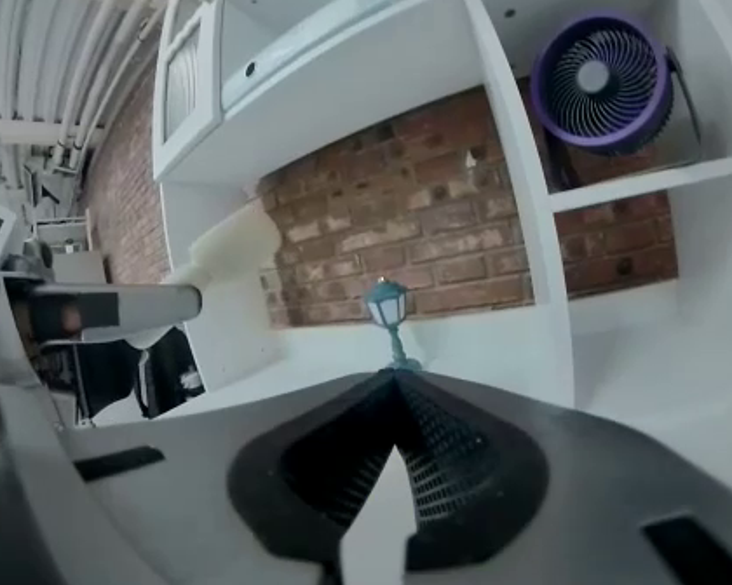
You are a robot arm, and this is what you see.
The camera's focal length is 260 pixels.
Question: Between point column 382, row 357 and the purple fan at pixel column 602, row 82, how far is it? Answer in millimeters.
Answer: ~611mm

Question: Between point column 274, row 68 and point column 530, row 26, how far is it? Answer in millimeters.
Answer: ~364mm

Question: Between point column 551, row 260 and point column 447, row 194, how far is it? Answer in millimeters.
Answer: ~378mm

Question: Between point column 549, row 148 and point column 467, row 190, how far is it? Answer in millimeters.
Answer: ~276mm

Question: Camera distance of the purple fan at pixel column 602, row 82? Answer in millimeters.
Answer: ~145mm

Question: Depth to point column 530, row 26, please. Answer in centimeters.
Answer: ~19.2cm

